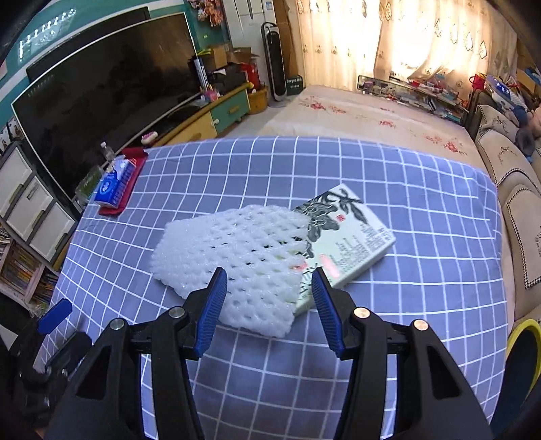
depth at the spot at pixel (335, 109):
57 inches
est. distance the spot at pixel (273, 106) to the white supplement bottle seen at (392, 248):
Not in the image
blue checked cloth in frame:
1
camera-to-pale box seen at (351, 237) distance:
6 inches
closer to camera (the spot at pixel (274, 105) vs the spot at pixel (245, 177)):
The spot at pixel (245, 177)
